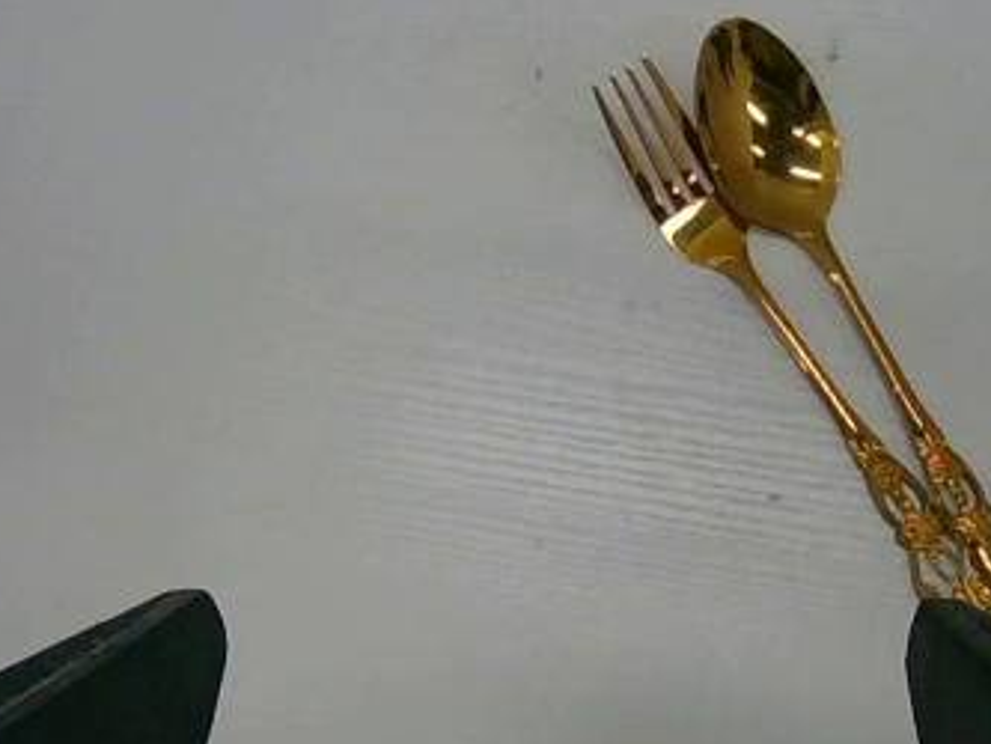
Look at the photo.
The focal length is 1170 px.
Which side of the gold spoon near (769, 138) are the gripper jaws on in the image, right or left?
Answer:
left
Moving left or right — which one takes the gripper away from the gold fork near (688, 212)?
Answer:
left
